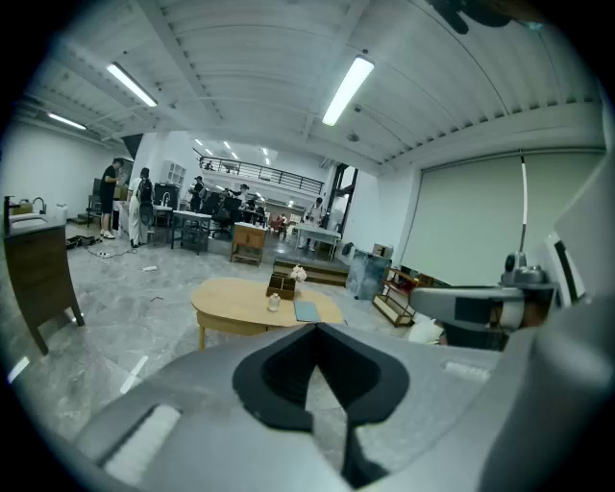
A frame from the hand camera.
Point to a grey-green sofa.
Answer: grey-green sofa not found
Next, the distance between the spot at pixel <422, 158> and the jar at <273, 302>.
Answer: 2.80 m
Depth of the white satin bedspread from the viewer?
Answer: not in this picture
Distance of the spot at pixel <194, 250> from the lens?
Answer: 2.48 m
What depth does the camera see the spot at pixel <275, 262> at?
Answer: 2.74 m
